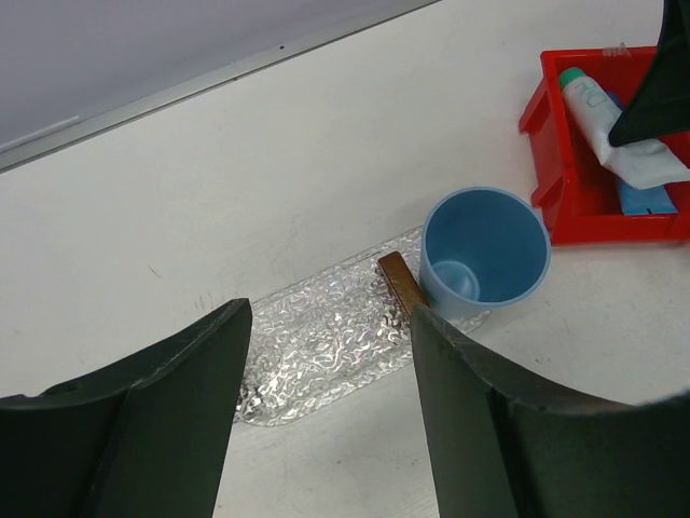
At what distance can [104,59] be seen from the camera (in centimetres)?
46.3

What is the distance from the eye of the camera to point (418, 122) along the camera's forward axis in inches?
18.65

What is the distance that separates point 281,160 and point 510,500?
438 millimetres

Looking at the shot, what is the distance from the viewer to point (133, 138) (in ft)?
1.592

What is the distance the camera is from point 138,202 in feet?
1.510

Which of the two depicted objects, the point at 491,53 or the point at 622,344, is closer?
the point at 622,344

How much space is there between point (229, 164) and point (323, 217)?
12.5 cm

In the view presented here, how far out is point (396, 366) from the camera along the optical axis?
15.57 inches

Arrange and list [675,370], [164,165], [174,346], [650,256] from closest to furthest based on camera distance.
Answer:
[174,346], [675,370], [650,256], [164,165]

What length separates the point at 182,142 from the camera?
18.89 inches

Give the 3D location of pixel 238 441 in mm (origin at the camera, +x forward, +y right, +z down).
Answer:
(383, -94, 162)

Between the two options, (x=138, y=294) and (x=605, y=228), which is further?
(x=138, y=294)

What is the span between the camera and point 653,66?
0.307 meters

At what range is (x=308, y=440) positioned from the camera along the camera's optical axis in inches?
14.98

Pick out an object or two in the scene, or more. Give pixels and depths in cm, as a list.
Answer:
- tray (325,340): 40.5 cm

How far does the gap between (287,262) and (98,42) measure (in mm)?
308

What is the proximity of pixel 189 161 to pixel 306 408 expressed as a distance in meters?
0.295

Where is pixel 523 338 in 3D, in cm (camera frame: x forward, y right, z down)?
(39.8, 17.1, 7.0)
